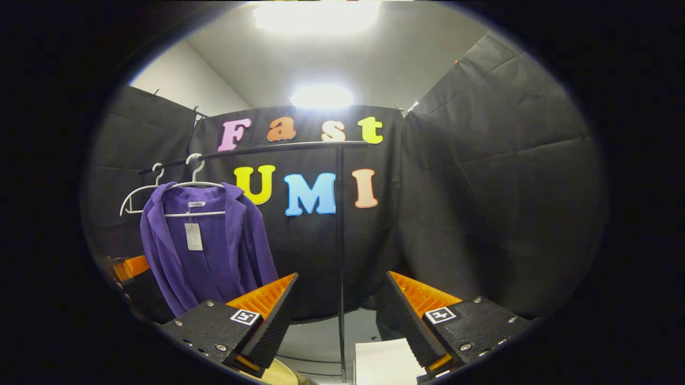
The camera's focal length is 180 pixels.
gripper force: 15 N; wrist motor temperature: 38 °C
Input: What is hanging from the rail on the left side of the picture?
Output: A jacket on a hanger
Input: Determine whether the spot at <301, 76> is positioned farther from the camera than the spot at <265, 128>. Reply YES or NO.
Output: YES
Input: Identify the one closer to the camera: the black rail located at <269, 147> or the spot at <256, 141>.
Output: the black rail located at <269, 147>
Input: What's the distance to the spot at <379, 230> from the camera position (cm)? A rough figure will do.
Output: 126 cm
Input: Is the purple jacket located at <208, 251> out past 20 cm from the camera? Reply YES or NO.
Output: YES
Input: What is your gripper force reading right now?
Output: 15 N
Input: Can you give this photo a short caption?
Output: Gripper facing a clothes rack and colorful letters
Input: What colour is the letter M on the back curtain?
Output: The letter M is blue.
